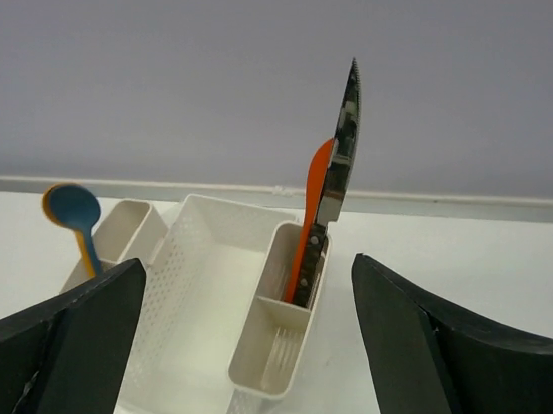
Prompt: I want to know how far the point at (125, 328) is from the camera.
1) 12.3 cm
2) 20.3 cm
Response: 1) 12.3 cm

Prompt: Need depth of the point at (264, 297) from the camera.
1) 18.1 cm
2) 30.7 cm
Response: 2) 30.7 cm

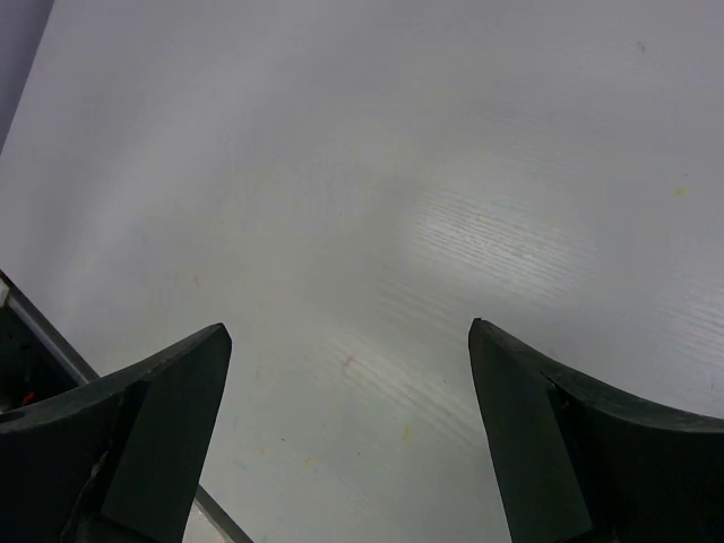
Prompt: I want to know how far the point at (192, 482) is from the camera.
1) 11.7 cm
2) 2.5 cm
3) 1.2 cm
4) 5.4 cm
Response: 1) 11.7 cm

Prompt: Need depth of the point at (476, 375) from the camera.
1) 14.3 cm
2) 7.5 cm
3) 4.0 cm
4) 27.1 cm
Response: 1) 14.3 cm

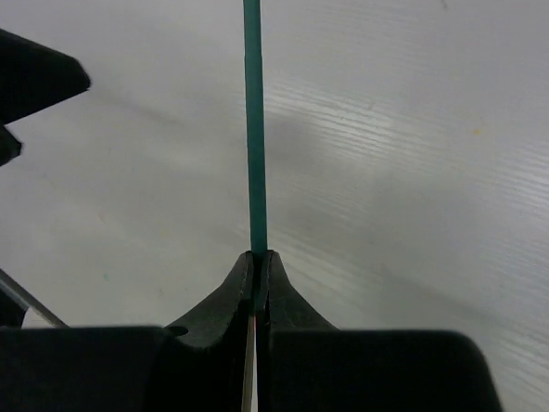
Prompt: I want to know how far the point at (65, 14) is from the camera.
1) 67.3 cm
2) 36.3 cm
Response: 2) 36.3 cm

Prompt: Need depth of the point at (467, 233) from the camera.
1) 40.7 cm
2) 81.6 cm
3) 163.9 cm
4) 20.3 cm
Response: 4) 20.3 cm

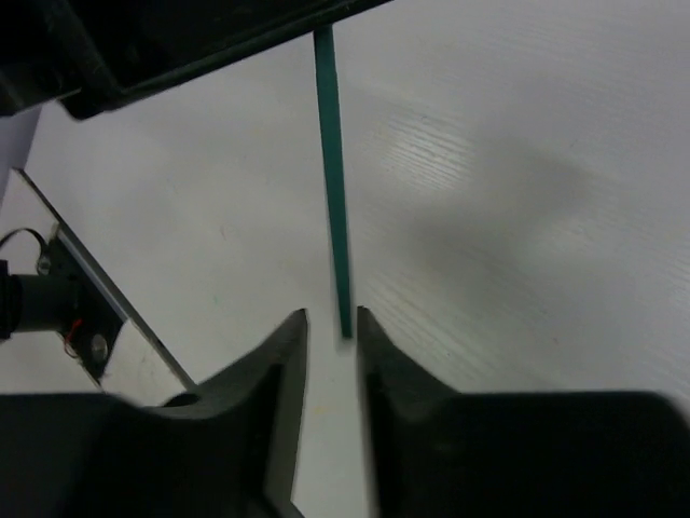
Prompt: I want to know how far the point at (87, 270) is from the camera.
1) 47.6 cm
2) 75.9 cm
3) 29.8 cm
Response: 1) 47.6 cm

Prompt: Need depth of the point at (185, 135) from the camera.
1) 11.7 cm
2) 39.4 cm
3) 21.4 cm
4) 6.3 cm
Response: 2) 39.4 cm

